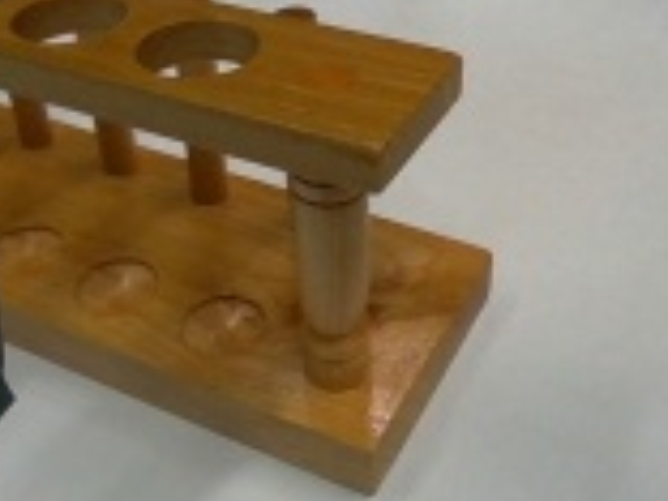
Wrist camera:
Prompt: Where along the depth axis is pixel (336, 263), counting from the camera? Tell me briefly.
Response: Roughly 176 mm.

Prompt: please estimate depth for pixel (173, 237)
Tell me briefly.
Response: Looks like 237 mm.

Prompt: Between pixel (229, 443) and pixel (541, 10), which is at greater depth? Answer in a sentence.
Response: I think pixel (541, 10).

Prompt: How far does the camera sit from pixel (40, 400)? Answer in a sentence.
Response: That's 220 mm.

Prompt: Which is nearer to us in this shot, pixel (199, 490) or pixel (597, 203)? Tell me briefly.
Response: Pixel (199, 490), I think.

